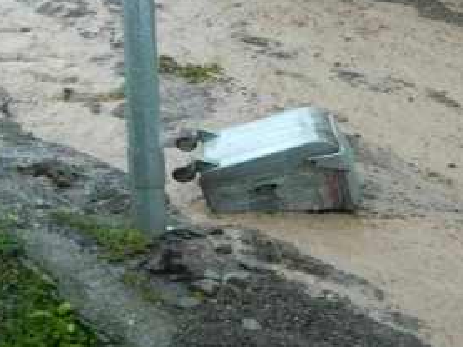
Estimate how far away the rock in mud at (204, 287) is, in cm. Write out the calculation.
Endpoints: (190, 282), (217, 293)
True size ~ 16.7 cm
Apparent size = sqrt((217 - 190)**2 + (293 - 282)**2) = 29 px
Focal length ~ 1040 px
Distance from the camera = focal length * true size / apparent size = 1040 * 16.7 / 29 = 598.9 cm
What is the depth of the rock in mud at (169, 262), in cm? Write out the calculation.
Endpoints: (145, 266), (188, 266)
True size ~ 25.4 cm
Apparent size = 188 - 145 = 43 px
Distance from the camera = focal length * true size / apparent size = 1040 * 25.4 / 43 = 614.3 cm
